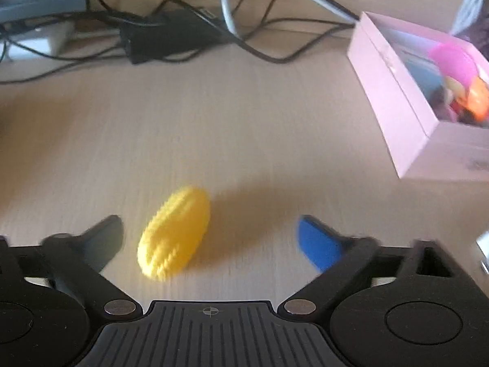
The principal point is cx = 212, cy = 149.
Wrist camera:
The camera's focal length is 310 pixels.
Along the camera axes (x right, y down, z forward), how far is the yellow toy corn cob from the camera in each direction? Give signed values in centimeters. (-2.4, 4.7, 17.4)
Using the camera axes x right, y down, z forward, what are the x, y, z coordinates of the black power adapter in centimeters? (-4.5, -13.3, 32.4)
